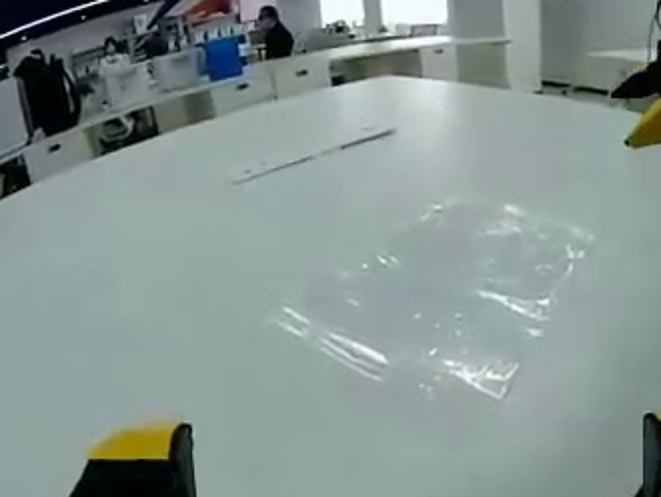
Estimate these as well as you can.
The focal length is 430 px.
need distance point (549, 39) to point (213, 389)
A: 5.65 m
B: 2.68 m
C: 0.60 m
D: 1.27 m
A
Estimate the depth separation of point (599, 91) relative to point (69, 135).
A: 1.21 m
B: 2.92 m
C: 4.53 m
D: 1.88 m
D
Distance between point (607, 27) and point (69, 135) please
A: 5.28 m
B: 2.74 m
A
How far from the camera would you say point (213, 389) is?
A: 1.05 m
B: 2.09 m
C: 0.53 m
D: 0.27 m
D
